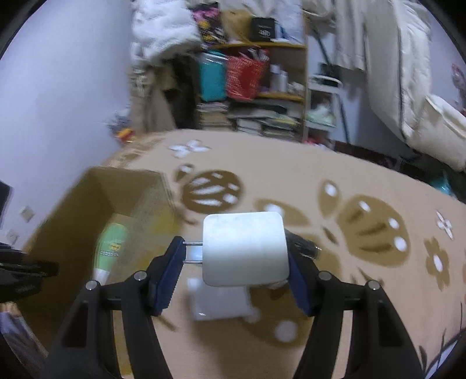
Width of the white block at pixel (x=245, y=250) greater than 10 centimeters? No.
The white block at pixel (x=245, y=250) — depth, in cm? About 10.7 centimeters.
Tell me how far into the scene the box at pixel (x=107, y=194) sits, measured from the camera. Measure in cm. About 25.3 centimeters.
